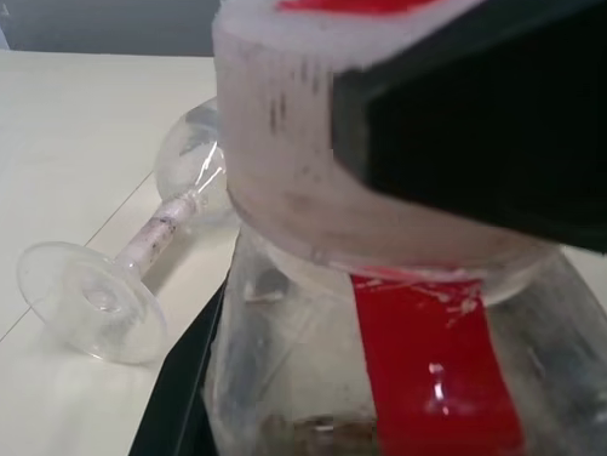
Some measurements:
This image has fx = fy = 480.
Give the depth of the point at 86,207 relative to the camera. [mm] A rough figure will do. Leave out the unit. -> 335
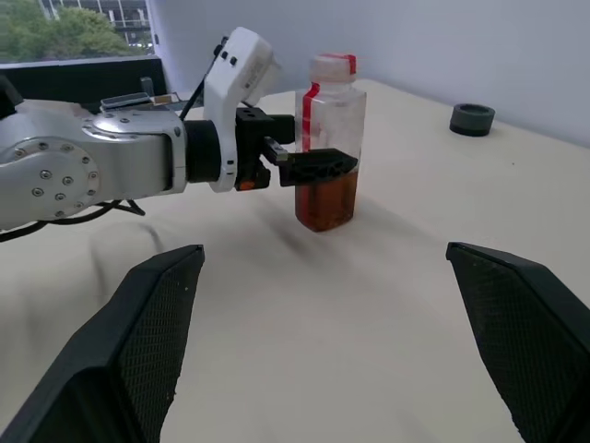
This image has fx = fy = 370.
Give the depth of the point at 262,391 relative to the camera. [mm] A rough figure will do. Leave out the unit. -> 229
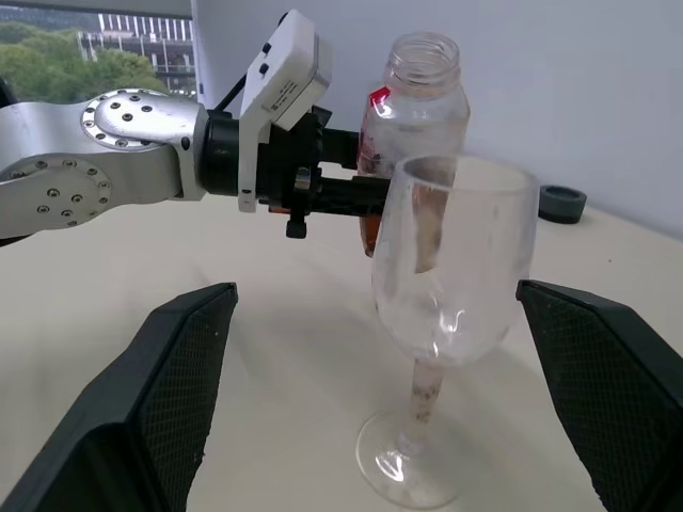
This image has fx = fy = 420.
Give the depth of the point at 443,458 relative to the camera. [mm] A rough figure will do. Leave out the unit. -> 253
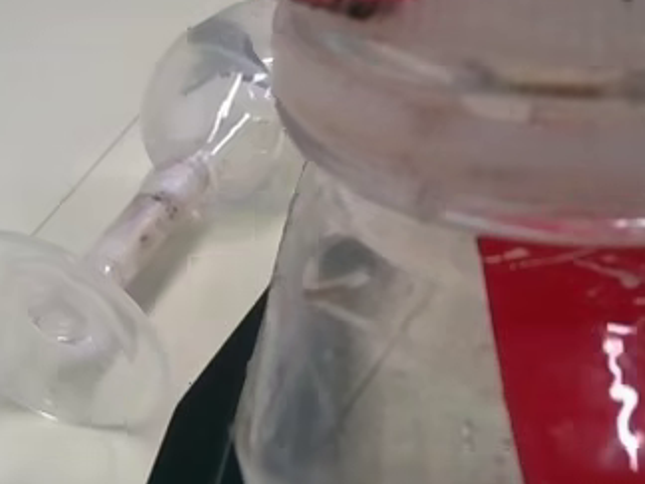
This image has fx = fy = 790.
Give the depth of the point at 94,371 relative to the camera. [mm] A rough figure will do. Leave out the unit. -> 252
